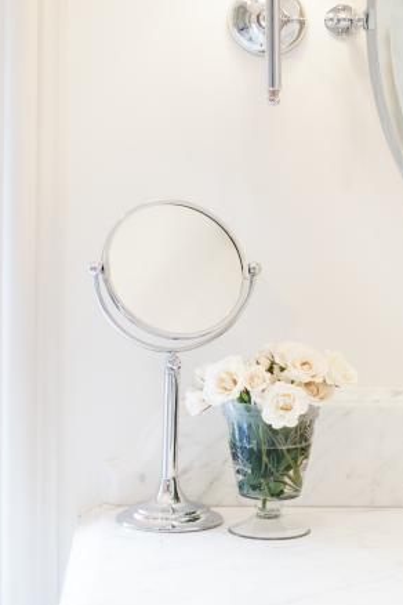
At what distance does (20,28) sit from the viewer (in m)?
1.62

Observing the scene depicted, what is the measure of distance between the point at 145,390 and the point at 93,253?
197 mm

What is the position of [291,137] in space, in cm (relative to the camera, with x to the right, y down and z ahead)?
(12, -22, 163)

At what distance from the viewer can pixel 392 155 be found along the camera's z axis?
1622 millimetres

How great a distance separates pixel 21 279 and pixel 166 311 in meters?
0.20

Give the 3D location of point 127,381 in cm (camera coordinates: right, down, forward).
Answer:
(-10, 11, 163)

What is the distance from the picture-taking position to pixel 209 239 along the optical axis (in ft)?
5.22

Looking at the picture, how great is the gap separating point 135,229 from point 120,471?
327mm

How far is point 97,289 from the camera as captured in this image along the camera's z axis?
151 cm

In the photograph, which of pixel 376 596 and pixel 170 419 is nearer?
pixel 376 596

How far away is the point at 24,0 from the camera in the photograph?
5.30 feet

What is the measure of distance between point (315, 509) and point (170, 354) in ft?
0.98

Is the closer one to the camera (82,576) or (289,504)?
(82,576)

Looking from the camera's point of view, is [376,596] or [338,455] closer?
[376,596]

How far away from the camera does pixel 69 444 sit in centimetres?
163

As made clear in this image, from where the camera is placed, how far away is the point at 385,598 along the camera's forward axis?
3.92ft

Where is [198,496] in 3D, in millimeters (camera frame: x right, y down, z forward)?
(-5, 263, 1624)

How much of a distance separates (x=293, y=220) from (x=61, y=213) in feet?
1.02

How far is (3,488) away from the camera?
1634 millimetres

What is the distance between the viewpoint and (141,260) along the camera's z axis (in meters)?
1.59

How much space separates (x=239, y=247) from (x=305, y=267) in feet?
0.43
